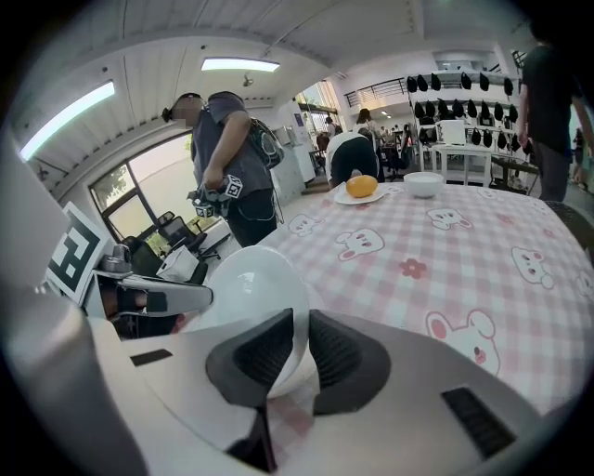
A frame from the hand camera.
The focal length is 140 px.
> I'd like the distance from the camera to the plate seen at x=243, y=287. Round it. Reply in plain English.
The distance between the lens and the plate seen at x=243, y=287 is 15 cm.
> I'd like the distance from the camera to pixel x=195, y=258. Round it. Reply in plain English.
The distance between the lens and pixel x=195, y=258 is 113 cm.
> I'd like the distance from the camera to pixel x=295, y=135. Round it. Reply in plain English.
The distance between the lens and pixel x=295, y=135 is 327 cm.
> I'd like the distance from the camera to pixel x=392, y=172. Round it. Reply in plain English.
The distance between the lens and pixel x=392, y=172 is 247 cm.
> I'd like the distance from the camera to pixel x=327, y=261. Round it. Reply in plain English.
The distance between the lens and pixel x=327, y=261 is 23 cm.
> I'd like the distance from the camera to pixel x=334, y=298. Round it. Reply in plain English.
The distance between the lens and pixel x=334, y=298 is 17 cm.
